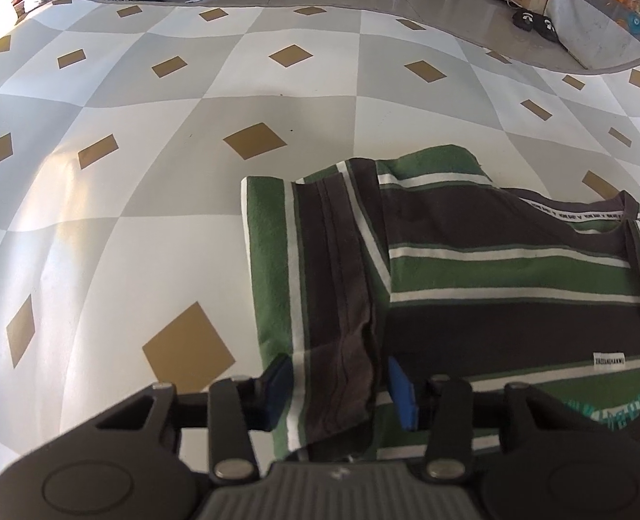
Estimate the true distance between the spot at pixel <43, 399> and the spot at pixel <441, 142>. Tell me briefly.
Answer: Just about 38.9 centimeters.
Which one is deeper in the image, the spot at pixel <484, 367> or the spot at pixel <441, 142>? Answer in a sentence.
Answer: That would be the spot at pixel <441, 142>.
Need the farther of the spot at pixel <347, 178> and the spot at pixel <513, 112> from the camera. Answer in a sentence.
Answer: That's the spot at pixel <513, 112>.
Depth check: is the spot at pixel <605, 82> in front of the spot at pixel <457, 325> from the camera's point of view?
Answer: No.
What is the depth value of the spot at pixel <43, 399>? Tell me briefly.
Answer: 17.2 centimeters or so.
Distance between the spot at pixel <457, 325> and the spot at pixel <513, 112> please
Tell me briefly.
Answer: Around 34.9 centimeters, point to point.
